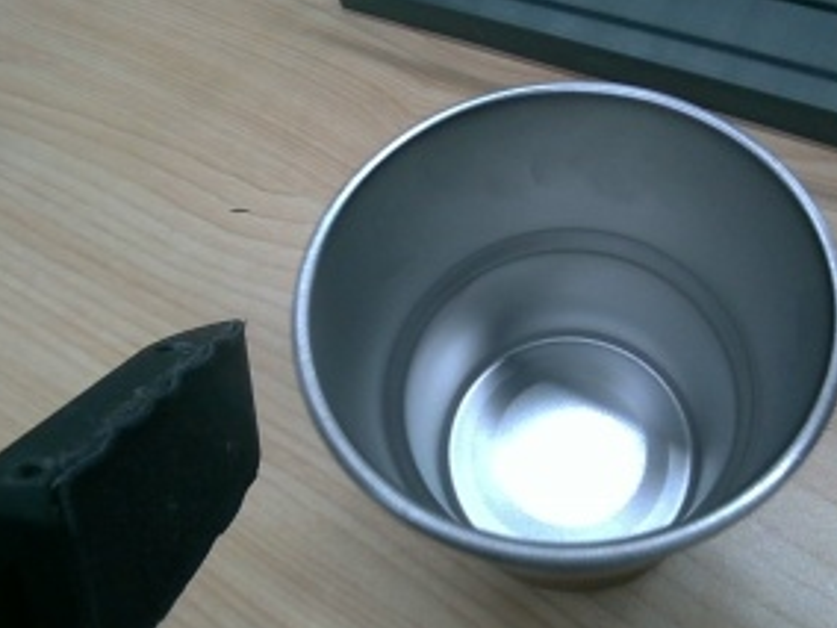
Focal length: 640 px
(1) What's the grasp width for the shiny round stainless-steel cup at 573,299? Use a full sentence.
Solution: The width of the shiny round stainless-steel cup at 573,299 is 0.076 m.
